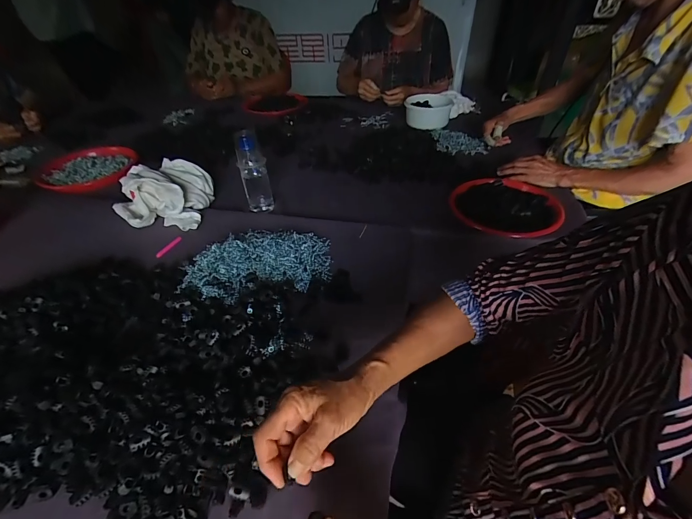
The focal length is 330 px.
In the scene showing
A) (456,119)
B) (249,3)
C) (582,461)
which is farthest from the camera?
(249,3)

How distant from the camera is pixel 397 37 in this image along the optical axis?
122.6 cm

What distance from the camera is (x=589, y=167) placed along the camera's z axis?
0.788 metres

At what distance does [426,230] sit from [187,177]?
56.8cm

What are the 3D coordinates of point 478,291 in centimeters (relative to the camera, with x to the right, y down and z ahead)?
(15.7, 3.8, 39.0)

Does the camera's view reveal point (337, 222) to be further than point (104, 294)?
Yes

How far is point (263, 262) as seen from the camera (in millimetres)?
609

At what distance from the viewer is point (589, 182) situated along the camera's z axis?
768 mm

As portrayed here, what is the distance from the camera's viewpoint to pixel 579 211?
0.786 meters

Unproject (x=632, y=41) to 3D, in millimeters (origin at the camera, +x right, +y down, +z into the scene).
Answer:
(632, -480, 727)

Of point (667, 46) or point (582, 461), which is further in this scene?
point (667, 46)

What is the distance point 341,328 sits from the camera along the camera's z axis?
1.698ft

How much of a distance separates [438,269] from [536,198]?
0.287 metres

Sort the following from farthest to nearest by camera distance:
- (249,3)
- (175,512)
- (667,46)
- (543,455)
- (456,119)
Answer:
(249,3), (456,119), (667,46), (175,512), (543,455)

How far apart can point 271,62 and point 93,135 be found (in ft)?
3.061

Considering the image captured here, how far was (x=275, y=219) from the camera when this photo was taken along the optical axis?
744 millimetres

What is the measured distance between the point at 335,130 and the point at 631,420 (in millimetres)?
1129

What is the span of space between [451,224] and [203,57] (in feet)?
5.357

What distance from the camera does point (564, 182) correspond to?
79.6cm

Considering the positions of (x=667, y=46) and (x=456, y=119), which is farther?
(x=456, y=119)

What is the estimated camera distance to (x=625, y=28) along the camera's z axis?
2.349ft

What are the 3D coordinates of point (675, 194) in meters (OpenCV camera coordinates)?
(0.219, -0.043, 0.220)

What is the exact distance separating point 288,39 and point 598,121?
1.930m
